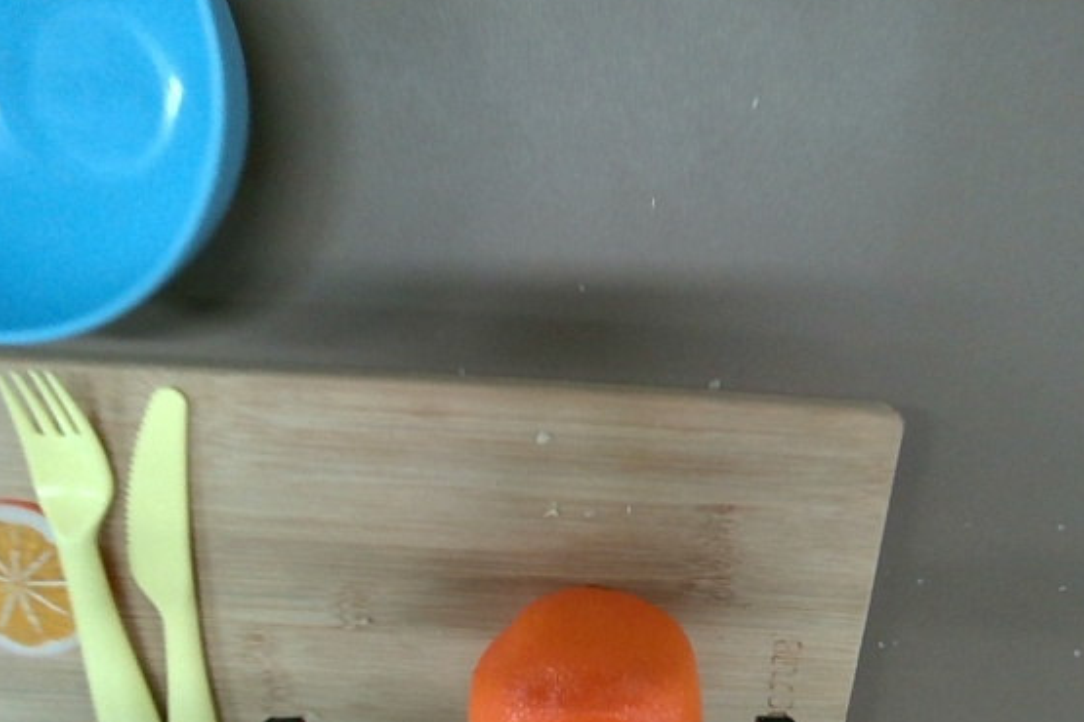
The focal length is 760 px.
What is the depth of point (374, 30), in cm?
21.9
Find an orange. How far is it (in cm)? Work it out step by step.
Location: (584, 691)
Endpoints: (469, 711), (700, 711)
Span in pixels = 700 - 469 = 231 px
Real span ≈ 6.9 cm
Distance = focal length * real span / span in pixels = 760 * 6.9 / 231 = 22.7 cm
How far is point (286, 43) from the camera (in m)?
0.220
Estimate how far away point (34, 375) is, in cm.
23.5
